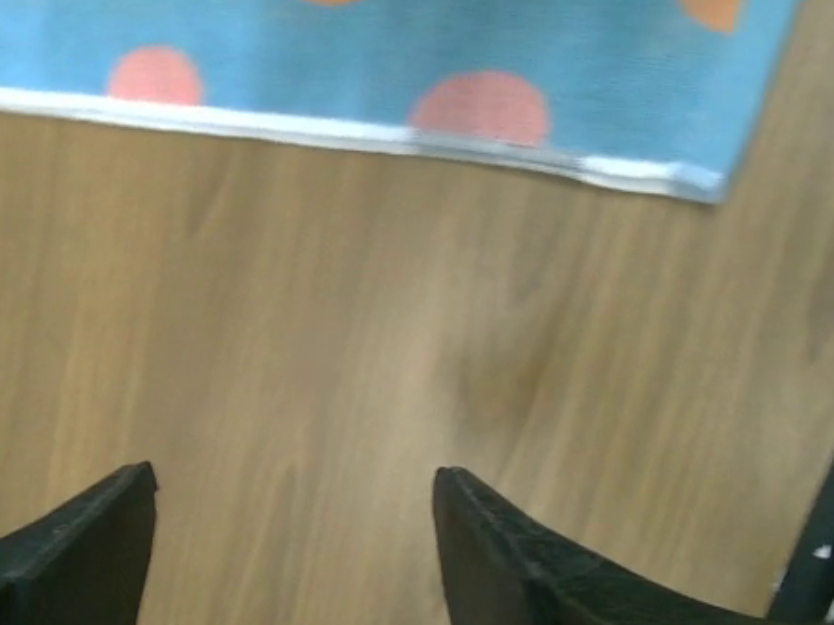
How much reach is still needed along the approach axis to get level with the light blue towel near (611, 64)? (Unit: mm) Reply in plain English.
About 149 millimeters along the axis.
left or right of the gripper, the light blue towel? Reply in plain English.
The light blue towel? right.
